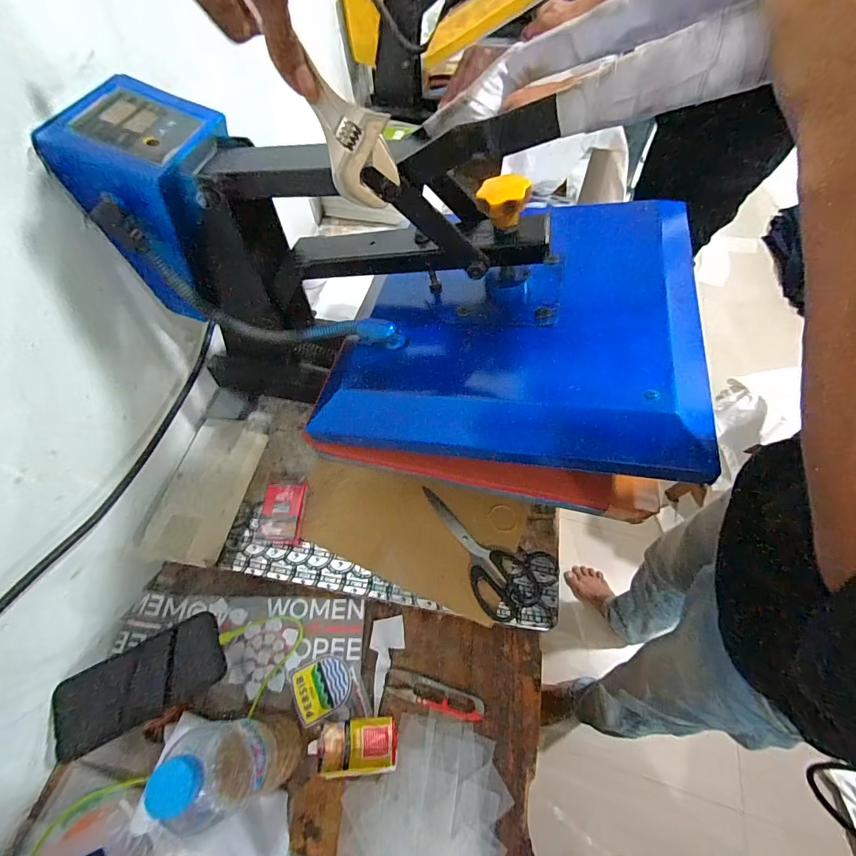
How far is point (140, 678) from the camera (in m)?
0.46
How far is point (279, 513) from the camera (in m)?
0.54
